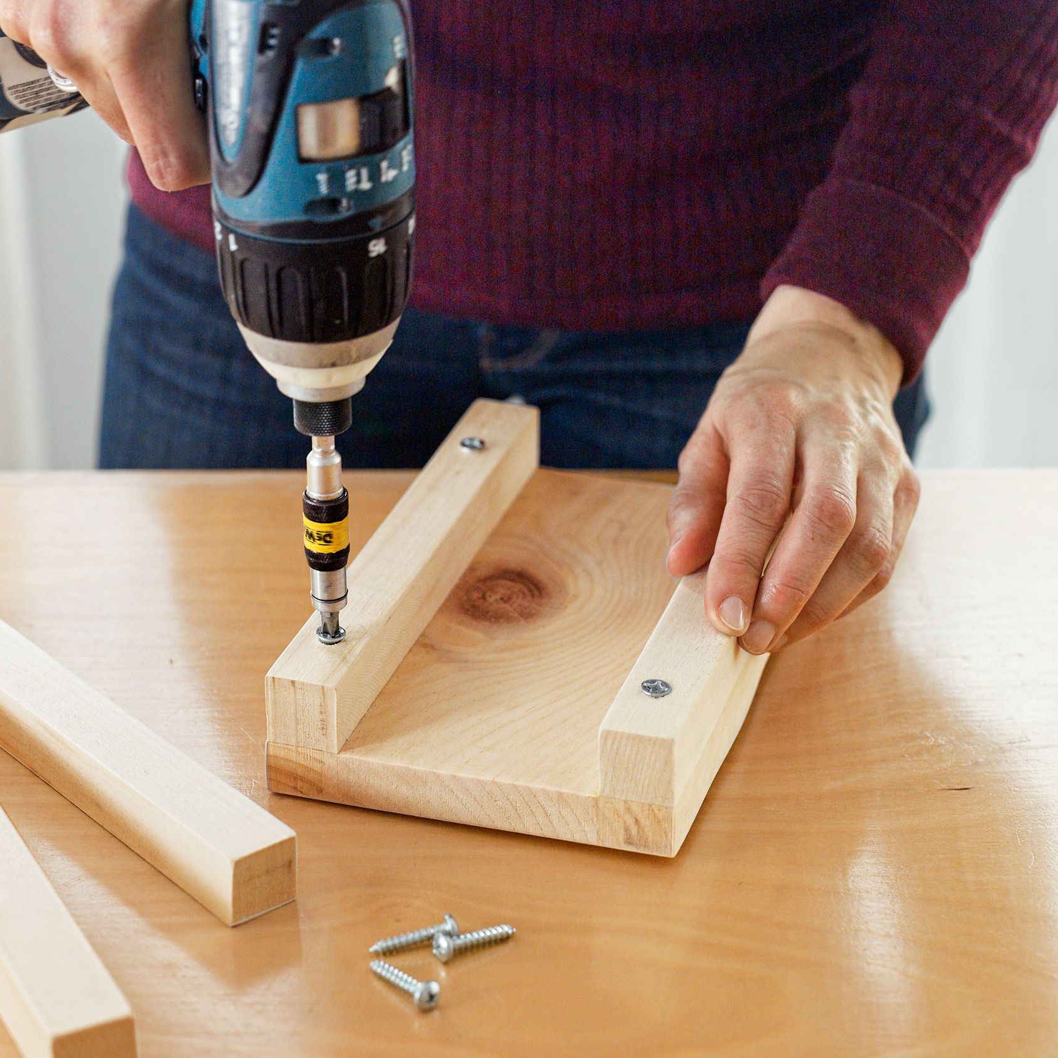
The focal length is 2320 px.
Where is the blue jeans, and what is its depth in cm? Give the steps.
Pixel: (402, 398)
Endpoints: (112, 366), (926, 410)
Size in the image = √((926 − 112)² + (410 − 366)²) = 815 px
Physical size ≈ 35.8 cm
Distance = focal length × physical size / size in the image = 2320 × 35.8 / 815 = 101.9 cm
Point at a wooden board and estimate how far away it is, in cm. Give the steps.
Pixel: (538, 678)
Endpoints: (268, 763), (703, 622)
Size in the image = √((703 − 268)² + (763 − 622)²) = 457 px
Physical size ≈ 15.7 cm
Distance = focal length × physical size / size in the image = 2320 × 15.7 / 457 = 79.7 cm
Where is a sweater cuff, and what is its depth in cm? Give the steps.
Pixel: (876, 262)
Endpoints: (803, 212), (946, 311)
Size in the image = √((946 − 803)² + (311 − 212)²) = 174 px
Physical size ≈ 6.8 cm
Distance = focal length × physical size / size in the image = 2320 × 6.8 / 174 = 90.7 cm
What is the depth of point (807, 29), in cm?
97.5
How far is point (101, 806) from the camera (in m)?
0.757
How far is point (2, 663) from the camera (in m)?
0.802
